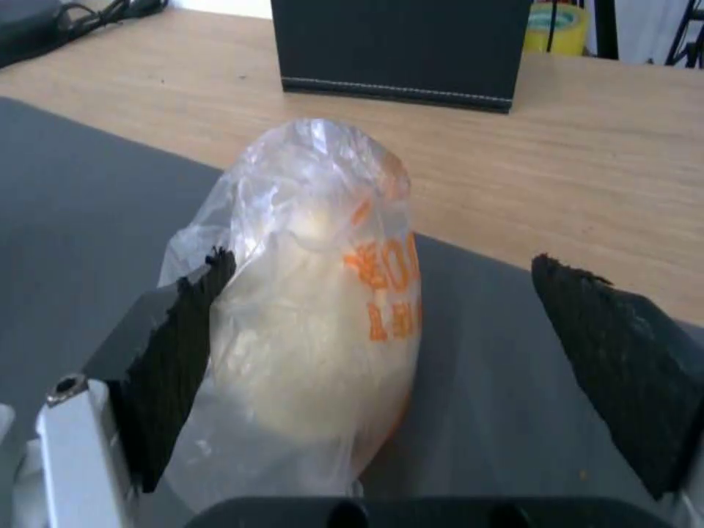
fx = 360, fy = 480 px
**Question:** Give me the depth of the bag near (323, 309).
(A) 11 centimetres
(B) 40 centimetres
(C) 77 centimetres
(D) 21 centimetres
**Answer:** (A) 11 centimetres

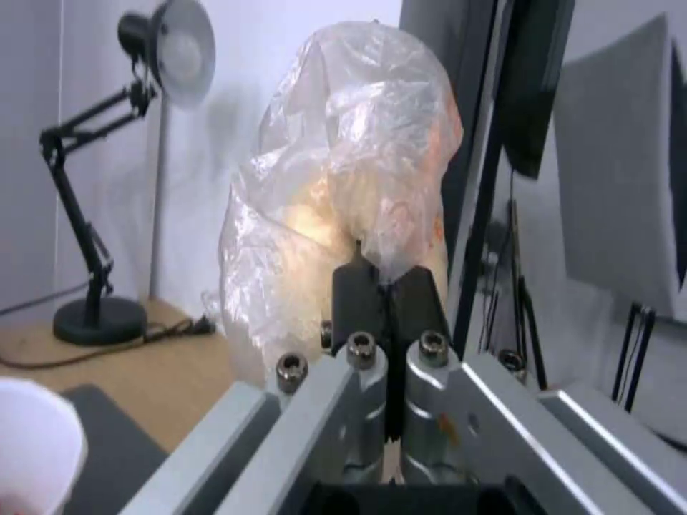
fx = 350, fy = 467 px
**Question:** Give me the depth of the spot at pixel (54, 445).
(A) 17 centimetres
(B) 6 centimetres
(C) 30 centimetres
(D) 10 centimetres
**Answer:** (C) 30 centimetres

